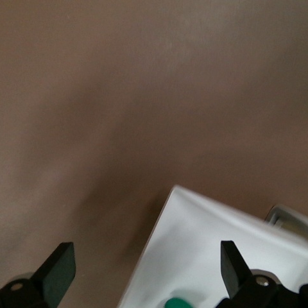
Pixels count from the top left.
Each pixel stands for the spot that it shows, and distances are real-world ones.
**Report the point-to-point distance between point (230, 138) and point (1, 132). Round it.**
30 cm.

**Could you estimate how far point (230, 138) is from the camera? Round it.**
33 cm.

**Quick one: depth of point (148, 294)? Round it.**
28 cm.

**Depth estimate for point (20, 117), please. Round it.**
33 cm.

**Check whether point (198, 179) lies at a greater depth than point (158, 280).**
Yes.

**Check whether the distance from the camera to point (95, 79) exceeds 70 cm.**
No.

